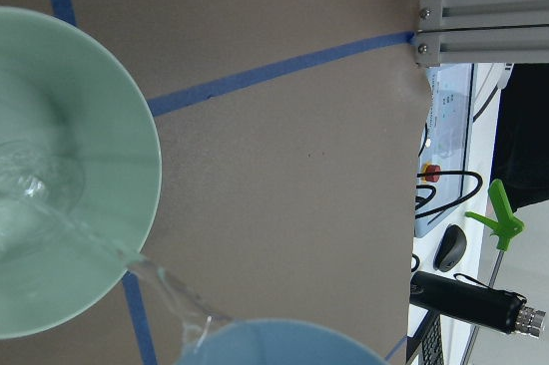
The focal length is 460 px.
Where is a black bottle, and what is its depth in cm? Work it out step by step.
Pixel: (474, 301)
Edge pixels: (471, 323), (483, 285)
Span in the image = sqrt((483 - 471)^2 + (323 - 285)^2) = 40 px
True span ≈ 7.4 cm
Depth = focal length * true span / span in the image = 460 * 7.4 / 40 = 85.1 cm
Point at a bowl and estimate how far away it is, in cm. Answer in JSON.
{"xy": [130, 239], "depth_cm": 21.4}
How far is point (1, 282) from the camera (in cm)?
20.0
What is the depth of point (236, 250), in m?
0.339
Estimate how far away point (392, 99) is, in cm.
46.3
